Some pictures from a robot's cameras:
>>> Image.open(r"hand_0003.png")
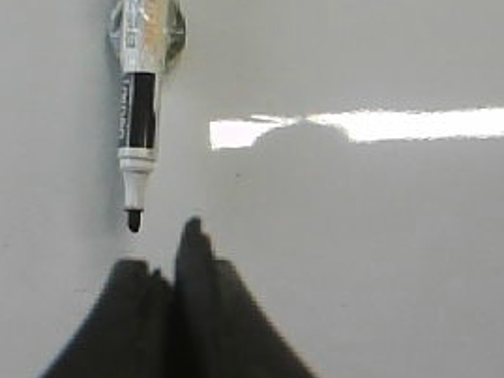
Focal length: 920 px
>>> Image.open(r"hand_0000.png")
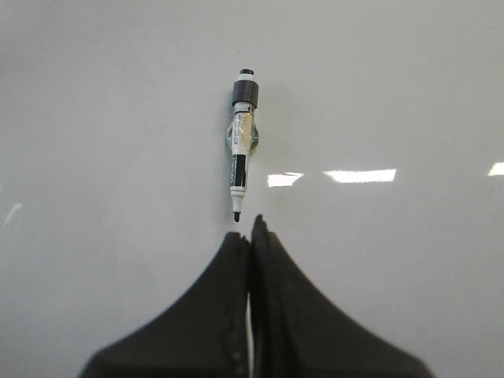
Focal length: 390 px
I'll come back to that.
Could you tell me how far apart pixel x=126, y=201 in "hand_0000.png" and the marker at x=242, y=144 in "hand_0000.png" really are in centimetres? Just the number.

12.1

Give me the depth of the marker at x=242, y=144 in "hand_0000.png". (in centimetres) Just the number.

34.3

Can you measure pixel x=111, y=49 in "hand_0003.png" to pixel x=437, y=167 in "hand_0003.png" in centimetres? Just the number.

13.7

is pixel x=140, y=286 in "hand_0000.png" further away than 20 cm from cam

yep

